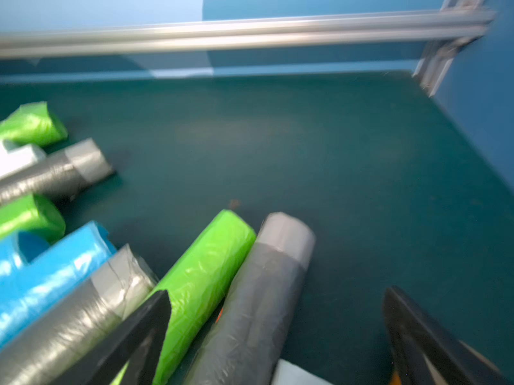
If you cut the picture in two and binned the half without the green roll at pixel <30, 214>, which half, right or left, did you bin? -> Right.
Moving a pointer rightward across the image, is the green roll at pixel <30, 214> reached after the grey roll at pixel <238, 355>? -> No.
Which has less clearance from the photo's top edge, the green roll at pixel <30, 214> or the grey roll at pixel <238, 355>? -> The green roll.
